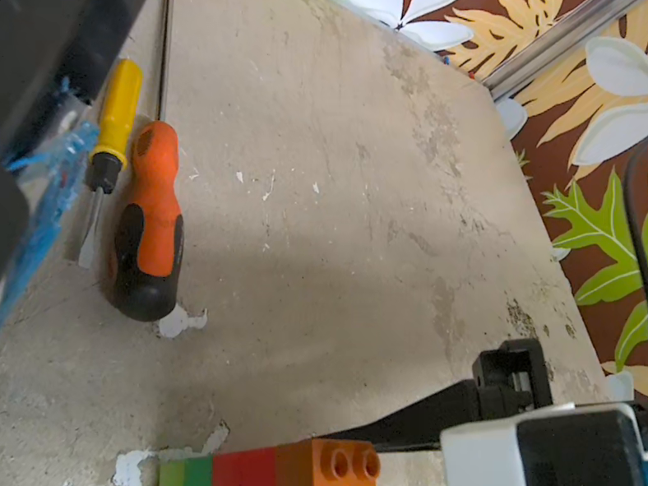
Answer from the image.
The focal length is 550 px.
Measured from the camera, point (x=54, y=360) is 24.0 cm away.
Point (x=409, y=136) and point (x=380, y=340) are 23.5 cm apart.
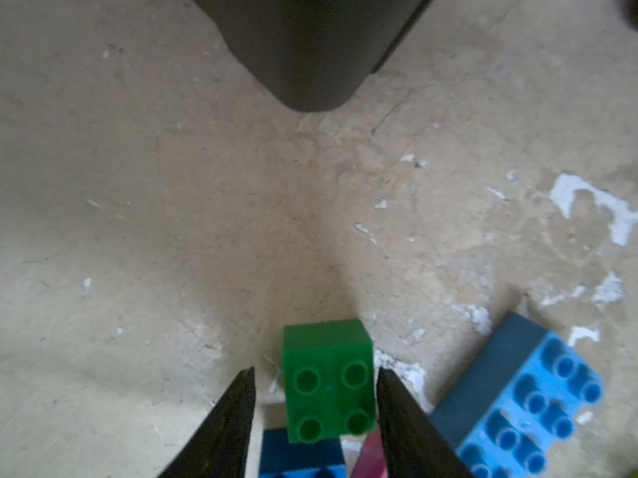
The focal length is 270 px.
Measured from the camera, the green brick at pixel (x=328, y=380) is 9.1 cm away.
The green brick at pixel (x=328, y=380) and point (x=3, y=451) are 12.7 cm apart.
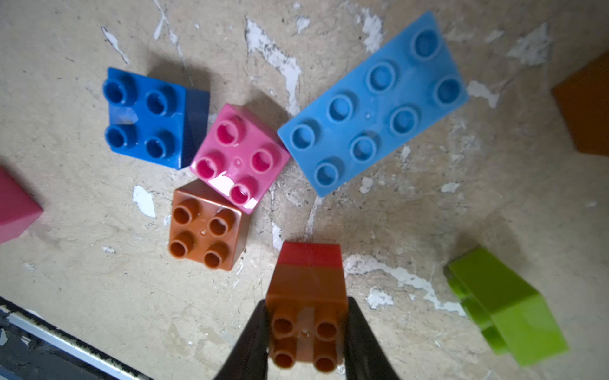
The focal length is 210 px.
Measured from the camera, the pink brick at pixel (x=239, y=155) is 8.7 cm away.
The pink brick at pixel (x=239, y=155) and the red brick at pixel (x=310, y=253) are 5.6 cm apart.
